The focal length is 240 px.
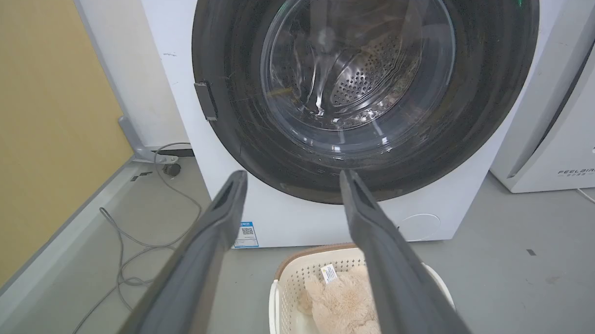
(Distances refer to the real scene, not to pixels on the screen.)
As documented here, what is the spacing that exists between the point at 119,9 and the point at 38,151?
1.717 feet

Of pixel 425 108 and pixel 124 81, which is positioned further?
pixel 124 81

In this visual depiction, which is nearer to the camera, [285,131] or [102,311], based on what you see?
[285,131]

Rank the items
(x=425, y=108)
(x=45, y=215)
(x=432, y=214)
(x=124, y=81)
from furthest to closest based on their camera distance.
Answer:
1. (x=124, y=81)
2. (x=45, y=215)
3. (x=432, y=214)
4. (x=425, y=108)

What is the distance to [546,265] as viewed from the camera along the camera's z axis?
1.907ft

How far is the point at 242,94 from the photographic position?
38.9 cm

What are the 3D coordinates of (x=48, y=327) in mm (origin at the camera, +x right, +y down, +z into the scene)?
(-625, 405, 556)

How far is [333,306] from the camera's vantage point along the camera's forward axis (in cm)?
44.6

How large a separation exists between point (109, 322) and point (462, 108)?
0.888 meters

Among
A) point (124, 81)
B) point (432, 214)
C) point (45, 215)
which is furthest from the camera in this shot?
point (124, 81)

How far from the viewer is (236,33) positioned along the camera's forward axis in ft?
1.093

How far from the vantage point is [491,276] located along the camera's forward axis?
0.579m

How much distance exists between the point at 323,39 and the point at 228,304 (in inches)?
24.19

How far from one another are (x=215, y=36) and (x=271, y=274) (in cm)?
55.5

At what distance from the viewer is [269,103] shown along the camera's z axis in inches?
16.94

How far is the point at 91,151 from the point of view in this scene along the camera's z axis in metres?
0.826

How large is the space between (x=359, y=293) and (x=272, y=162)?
30.1cm

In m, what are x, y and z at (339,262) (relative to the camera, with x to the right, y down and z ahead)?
(0.091, 0.209, 0.522)

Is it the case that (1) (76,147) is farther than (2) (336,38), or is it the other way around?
(1) (76,147)

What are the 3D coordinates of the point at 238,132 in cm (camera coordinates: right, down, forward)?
(-10.4, -5.9, 41.3)

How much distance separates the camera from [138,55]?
0.855 m

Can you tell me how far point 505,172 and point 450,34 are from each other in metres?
0.690

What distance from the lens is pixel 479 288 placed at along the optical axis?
0.558 m
